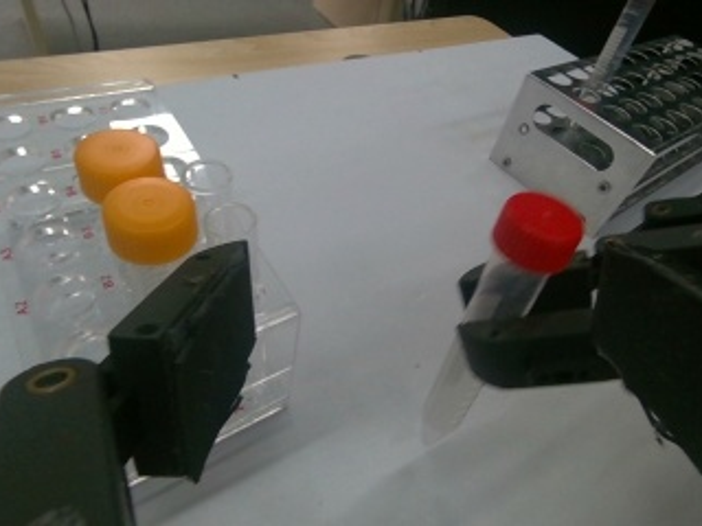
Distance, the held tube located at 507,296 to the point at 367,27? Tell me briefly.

Looks like 50.4 cm.

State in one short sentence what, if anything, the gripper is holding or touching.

The jaw on the right appears to be holding a clear tube with a red cap.

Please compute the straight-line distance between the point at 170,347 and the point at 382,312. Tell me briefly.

Roughly 19.7 cm.

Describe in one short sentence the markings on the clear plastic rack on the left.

The clear rack has small red characters printed beside its round holes.

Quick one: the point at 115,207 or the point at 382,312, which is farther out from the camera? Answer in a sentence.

The point at 382,312 is more distant.

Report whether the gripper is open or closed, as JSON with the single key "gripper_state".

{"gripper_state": "open"}

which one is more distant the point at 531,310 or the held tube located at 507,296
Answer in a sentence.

The more distant is the point at 531,310.

